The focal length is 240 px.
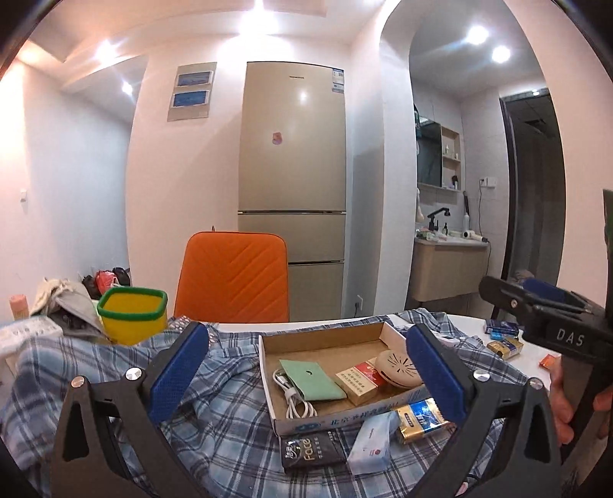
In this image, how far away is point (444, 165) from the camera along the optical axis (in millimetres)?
1711

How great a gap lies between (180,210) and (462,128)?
2.629m

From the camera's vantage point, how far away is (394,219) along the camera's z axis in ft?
4.172

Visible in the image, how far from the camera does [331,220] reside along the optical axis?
112.4cm

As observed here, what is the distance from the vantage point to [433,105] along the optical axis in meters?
1.616

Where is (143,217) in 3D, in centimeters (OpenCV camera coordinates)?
(-115.6, -27.1, 137.5)

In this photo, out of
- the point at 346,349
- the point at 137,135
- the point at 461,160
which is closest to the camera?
the point at 346,349

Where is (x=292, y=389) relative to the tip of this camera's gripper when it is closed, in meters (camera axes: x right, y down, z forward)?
(-0.016, 0.140, 0.142)

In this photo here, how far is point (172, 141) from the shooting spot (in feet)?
4.301

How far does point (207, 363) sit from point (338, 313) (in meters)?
0.990

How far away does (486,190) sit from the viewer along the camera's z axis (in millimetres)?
1569

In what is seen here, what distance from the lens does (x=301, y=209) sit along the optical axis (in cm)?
108.4

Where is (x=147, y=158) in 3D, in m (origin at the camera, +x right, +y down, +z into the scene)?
(-1.123, -0.690, 1.293)

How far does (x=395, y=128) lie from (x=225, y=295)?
4.147 feet

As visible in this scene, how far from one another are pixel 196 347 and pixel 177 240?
1.616m

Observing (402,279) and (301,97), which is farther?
(402,279)

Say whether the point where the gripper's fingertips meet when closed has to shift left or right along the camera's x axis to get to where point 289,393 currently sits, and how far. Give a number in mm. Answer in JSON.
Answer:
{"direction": "left", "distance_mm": 21}

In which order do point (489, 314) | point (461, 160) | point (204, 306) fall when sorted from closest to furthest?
point (204, 306)
point (489, 314)
point (461, 160)

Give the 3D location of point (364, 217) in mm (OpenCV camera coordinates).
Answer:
(382, -245, 1472)

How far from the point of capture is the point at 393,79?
43.07 inches

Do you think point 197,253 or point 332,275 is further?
point 332,275

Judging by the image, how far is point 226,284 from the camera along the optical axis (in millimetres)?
672

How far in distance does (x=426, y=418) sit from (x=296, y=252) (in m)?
0.955

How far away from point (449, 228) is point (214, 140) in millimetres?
2054

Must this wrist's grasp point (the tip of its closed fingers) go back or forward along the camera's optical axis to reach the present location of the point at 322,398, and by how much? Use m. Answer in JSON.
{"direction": "forward", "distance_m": 0.128}

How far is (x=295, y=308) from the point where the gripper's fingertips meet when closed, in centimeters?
107.2

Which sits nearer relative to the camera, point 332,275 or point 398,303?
point 332,275
